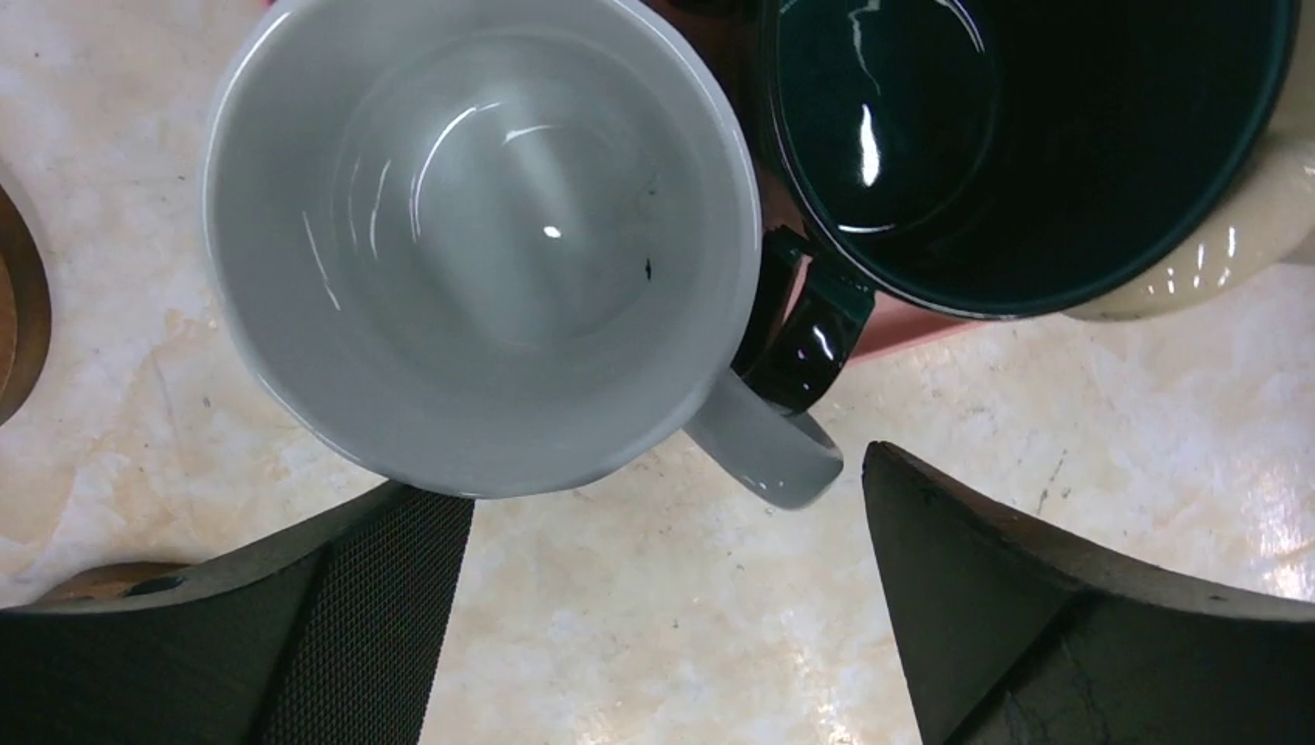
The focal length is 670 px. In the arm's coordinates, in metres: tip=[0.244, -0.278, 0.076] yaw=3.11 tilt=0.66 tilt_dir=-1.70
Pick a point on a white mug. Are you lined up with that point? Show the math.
White mug: at (1258, 228)
Where the gripper would land, going straight down: (654, 392)
Offset right in the image ≈ 0.112 m
Offset up in the image ≈ 0.051 m
Image right, in the arm's axes = (cos(yaw), sin(yaw)) = (cos(3.11), sin(3.11)) = (-1.000, 0.032)
Image up, in the arm's axes = (-sin(yaw), cos(yaw)) = (-0.032, -1.000)
Move = offset right × image right + offset up × image up = 0.112 × (-1.000, 0.032) + 0.051 × (-0.032, -1.000) = (-0.114, -0.047) m
New position = tip + move = (0.244, -0.278) + (-0.114, -0.047) = (0.130, -0.325) m
Distance to move = √((-0.114)² + (-0.047)²) = 0.123 m
Lined up (within 0.02 m)? 0.123 ≥ 0.02, so no
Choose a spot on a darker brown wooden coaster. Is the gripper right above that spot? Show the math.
Darker brown wooden coaster: at (25, 291)
Where the gripper would land, going straight down: (654, 392)
Offset right in the image ≈ -0.175 m
Offset up in the image ≈ 0.032 m
Image right, in the arm's axes = (cos(yaw), sin(yaw)) = (cos(3.11), sin(3.11)) = (-1.000, 0.032)
Image up, in the arm's axes = (-sin(yaw), cos(yaw)) = (-0.032, -1.000)
Move = offset right × image right + offset up × image up = -0.175 × (-1.000, 0.032) + 0.032 × (-0.032, -1.000) = (0.174, -0.038) m
New position = tip + move = (0.244, -0.278) + (0.174, -0.038) = (0.418, -0.316) m
Distance to move = √(0.174² + (-0.038)²) = 0.178 m
Lined up (within 0.02 m)? 0.178 ≥ 0.02, so no
